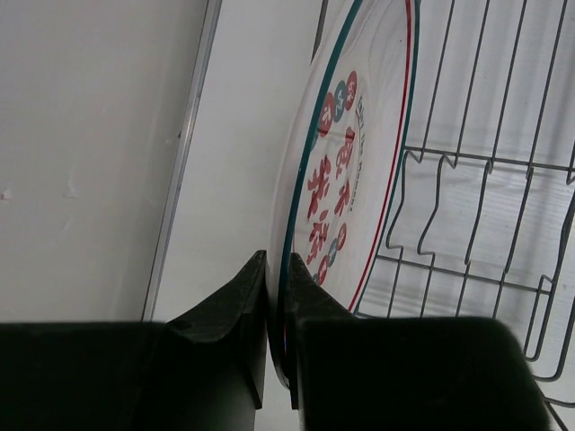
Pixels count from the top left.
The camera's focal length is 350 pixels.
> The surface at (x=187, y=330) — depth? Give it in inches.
Around 2.7 in
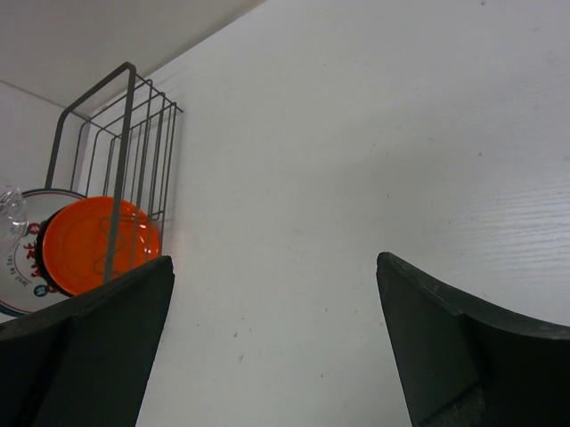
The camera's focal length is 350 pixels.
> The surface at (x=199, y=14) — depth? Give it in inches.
Around 22.6 in
